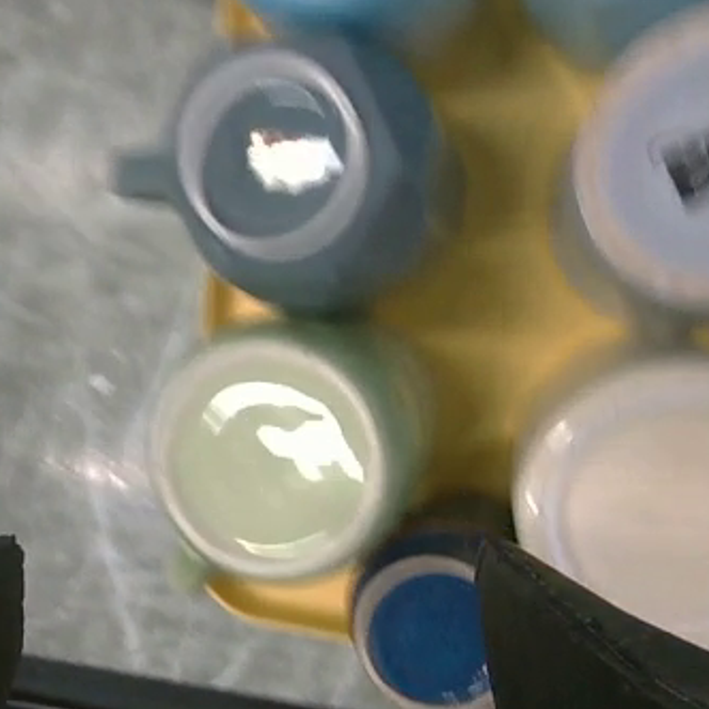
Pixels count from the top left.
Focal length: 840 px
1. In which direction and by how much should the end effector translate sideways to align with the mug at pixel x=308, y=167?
Estimate: 1.2 cm right.
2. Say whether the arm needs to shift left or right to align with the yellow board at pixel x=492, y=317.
Right for the yellow board at pixel x=492, y=317.
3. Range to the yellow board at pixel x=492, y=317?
Estimated at 30.7 cm.
